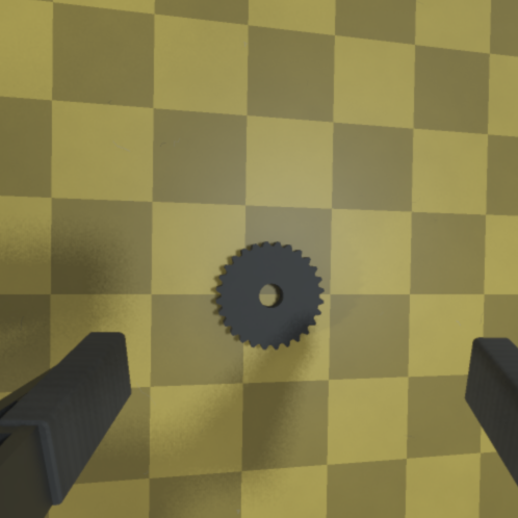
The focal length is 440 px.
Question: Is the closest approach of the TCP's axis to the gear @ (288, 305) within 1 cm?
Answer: No

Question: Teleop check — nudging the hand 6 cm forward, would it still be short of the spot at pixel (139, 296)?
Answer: Yes

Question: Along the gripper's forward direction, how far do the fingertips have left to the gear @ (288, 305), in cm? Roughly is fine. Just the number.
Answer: 11

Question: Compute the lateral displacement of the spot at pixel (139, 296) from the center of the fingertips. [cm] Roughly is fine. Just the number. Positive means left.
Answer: 8

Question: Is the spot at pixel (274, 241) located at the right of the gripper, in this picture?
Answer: No

